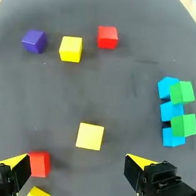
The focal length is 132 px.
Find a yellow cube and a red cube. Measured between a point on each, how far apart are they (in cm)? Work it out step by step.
Yellow cube: at (89, 136), depth ≈ 15.7 cm
Red cube: at (39, 163), depth ≈ 15.0 cm
Gap in the image plane ≈ 7.1 cm
Depth gap = 15.7 − 15.0 = 0.7 cm
Total distance = √(gap in the image plane² + depth gap²) = √(7.1² + 0.7²) = 7.1 cm
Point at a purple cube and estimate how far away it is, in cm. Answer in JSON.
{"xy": [33, 40], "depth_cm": 18.0}
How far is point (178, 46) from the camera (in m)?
0.22
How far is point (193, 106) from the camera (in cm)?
19.9
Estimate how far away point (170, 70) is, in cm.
21.0
